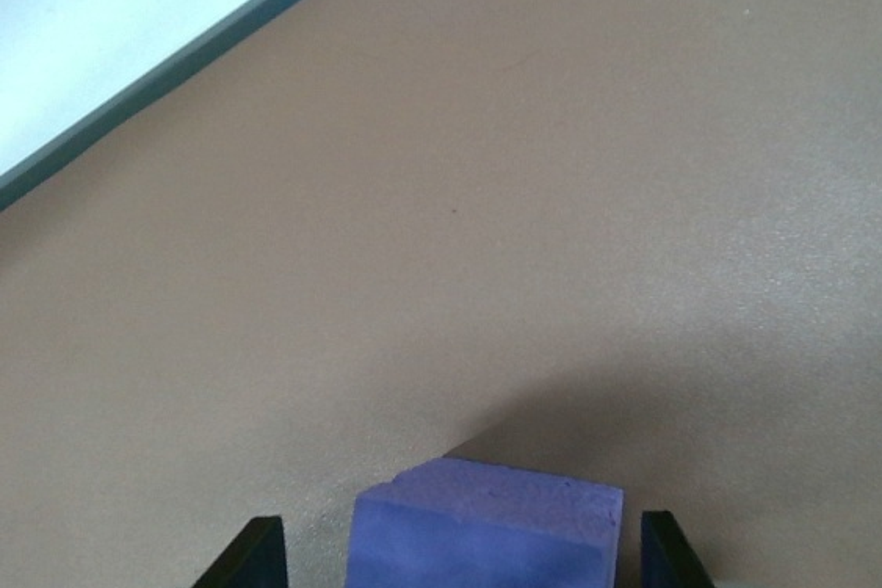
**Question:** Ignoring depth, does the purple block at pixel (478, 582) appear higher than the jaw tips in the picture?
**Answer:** No.

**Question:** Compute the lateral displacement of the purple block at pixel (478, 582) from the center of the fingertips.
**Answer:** 5 mm to the right, roughly.

